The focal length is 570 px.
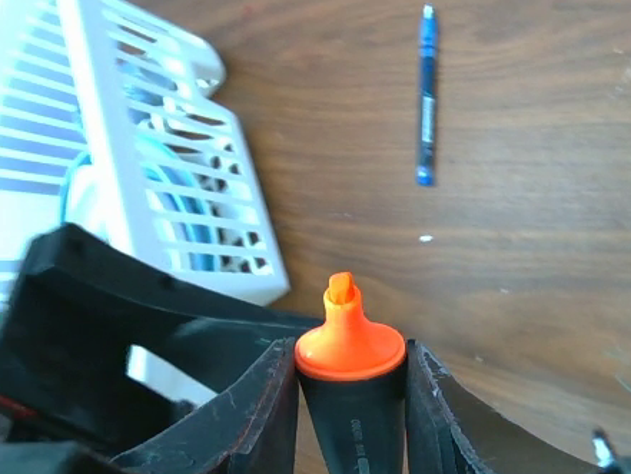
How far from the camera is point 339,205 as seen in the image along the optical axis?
17.24 inches

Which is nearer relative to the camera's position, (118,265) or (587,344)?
(118,265)

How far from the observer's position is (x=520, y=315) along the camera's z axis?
0.33 m

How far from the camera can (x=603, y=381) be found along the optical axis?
0.966 feet

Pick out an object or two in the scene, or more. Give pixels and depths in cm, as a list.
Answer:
- highlighter (354,436): 14.3 cm

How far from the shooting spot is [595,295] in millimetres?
301

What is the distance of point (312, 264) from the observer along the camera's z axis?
17.88 inches

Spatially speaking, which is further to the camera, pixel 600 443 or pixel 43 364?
pixel 600 443

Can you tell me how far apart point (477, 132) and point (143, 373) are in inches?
9.76

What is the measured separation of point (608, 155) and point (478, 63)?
106 mm

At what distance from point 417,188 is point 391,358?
0.27 metres

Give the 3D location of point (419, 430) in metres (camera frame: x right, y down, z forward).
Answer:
(0.016, 0.030, 0.084)

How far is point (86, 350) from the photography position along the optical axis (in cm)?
19.5

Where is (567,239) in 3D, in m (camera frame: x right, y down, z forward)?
(0.145, 0.001, 0.315)

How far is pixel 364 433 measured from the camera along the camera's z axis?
142 mm

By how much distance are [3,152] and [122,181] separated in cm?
32.5

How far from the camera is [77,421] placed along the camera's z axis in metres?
0.18

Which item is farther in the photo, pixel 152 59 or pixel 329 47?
pixel 152 59
